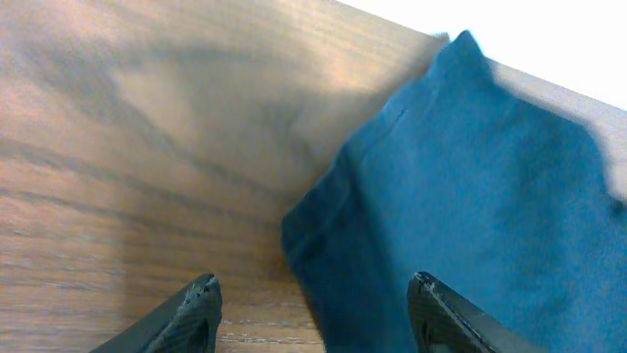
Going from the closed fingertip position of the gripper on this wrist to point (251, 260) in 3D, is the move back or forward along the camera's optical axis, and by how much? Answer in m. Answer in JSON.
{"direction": "forward", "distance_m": 0.040}

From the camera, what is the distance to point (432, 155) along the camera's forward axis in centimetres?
17.8

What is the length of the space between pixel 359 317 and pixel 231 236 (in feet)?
0.21

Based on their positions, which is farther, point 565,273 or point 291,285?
point 565,273

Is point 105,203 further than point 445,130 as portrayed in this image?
No

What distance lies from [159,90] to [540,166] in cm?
22.2

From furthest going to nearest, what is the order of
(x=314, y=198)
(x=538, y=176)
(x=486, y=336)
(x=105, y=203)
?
(x=538, y=176) > (x=314, y=198) > (x=105, y=203) > (x=486, y=336)

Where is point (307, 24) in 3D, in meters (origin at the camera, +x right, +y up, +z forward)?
(-0.005, 0.091, 0.187)

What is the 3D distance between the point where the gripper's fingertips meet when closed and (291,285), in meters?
0.05

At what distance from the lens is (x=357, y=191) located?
151 millimetres

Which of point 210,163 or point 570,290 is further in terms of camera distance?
point 570,290

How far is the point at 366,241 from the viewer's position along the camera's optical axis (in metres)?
0.15

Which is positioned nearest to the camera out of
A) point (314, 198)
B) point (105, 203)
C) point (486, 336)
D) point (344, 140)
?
point (486, 336)

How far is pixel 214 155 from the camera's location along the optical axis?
0.14m

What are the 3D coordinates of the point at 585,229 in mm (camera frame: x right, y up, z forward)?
(164, -32, 192)

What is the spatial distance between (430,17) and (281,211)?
17.2 cm

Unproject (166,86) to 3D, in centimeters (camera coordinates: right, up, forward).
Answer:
(-6.9, 4.2, 14.6)

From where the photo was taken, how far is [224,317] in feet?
0.41

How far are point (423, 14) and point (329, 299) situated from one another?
0.634ft

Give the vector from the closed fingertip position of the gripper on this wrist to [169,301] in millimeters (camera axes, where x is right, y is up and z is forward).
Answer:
(-33, 5, -23)

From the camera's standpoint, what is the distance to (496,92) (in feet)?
0.70

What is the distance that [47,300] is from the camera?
0.354 feet

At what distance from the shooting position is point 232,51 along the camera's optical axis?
16.4 cm

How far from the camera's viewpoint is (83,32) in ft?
0.46

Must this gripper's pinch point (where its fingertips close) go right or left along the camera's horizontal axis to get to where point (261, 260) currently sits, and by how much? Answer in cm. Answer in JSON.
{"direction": "left", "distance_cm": 2.3}

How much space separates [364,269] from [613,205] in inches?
7.49
